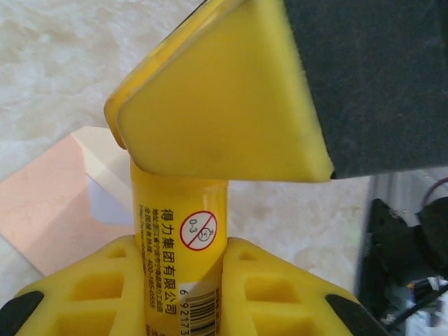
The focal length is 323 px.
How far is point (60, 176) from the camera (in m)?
0.306
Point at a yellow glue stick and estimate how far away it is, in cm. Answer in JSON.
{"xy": [178, 230], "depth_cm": 7.4}
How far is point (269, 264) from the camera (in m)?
0.077
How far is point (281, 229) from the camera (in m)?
0.395
